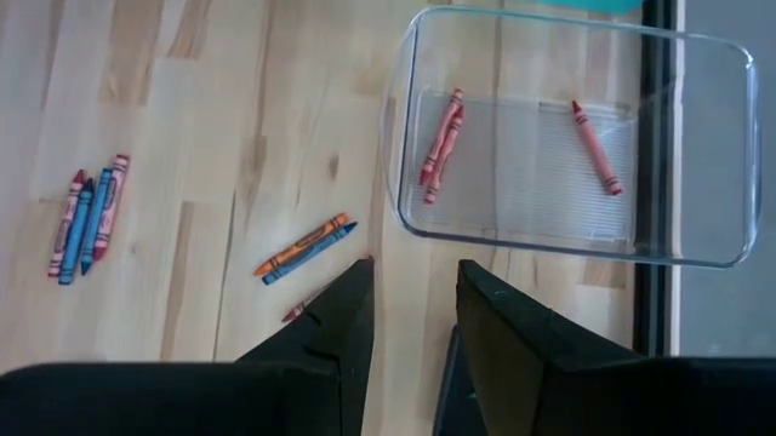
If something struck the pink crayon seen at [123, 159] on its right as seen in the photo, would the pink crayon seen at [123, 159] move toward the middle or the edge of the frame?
the edge
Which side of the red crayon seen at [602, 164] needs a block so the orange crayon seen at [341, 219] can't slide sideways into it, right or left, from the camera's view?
left
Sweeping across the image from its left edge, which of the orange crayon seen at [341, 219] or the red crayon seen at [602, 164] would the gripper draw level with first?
the orange crayon
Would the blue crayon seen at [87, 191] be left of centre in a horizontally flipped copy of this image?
no
